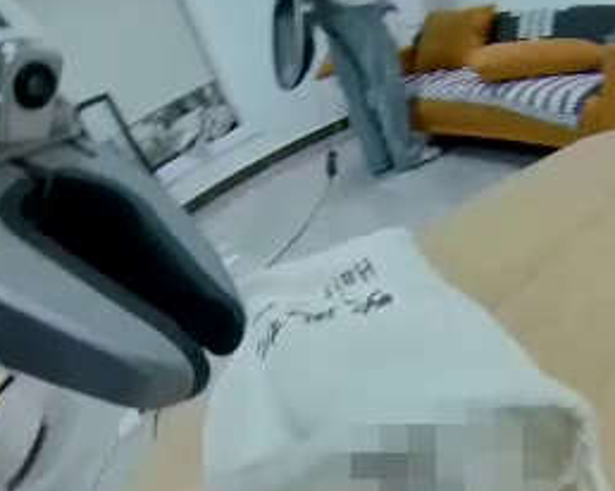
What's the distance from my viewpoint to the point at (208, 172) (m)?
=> approx. 2.93 m
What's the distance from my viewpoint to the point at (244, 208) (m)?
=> approx. 2.50 m
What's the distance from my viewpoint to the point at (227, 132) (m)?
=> approx. 2.91 m
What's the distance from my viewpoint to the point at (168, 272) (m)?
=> approx. 0.15 m
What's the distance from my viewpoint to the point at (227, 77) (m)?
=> approx. 2.79 m
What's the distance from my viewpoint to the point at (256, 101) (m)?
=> approx. 2.89 m
